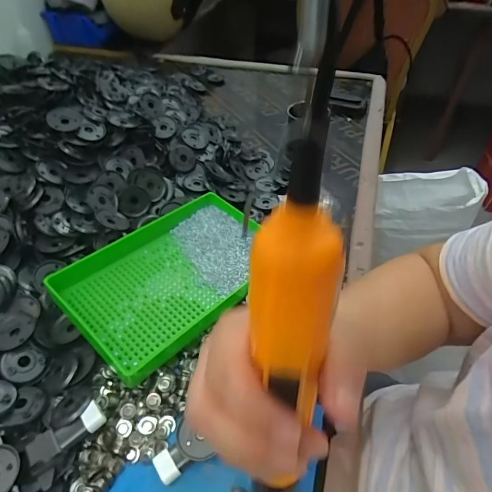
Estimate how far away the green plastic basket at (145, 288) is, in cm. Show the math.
Endpoints: (83, 336), (240, 211)
True size ≈ 23.7 cm
Size in the image = sqrt((240 - 83)^2 + (336 - 211)^2) = 201 px
Focal length ≈ 370 px
Depth = focal length * true size / size in the image = 370 * 23.7 / 201 = 43.6 cm
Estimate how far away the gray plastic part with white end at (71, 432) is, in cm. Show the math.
Endpoints: (28, 461), (99, 407)
True size ≈ 7.7 cm
Size in the image = sqrt((99 - 28)^2 + (461 - 407)^2) = 89 px
Depth = focal length * true size / size in the image = 370 * 7.7 / 89 = 32.0 cm
